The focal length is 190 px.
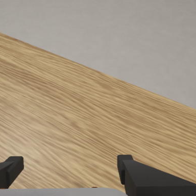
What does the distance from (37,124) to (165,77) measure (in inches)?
47.79

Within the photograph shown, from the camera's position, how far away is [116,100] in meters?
0.285

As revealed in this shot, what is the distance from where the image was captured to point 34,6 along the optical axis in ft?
6.582

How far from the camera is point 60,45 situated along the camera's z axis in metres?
1.556

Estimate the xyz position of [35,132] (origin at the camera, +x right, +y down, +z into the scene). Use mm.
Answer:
(-80, 44, 248)

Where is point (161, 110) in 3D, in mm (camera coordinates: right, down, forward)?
(90, 18, 275)

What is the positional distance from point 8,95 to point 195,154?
265 mm

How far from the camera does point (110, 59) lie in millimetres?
1454

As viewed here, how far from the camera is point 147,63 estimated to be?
1.426 metres

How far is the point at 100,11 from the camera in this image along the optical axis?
1.961 m

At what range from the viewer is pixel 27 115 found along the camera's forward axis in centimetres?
26.5

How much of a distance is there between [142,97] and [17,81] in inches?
7.79

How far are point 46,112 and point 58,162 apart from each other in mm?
75

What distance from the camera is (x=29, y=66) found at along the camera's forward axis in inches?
13.07

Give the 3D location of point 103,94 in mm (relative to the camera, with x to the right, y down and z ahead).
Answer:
(9, -5, 293)

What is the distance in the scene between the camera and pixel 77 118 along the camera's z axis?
263 millimetres
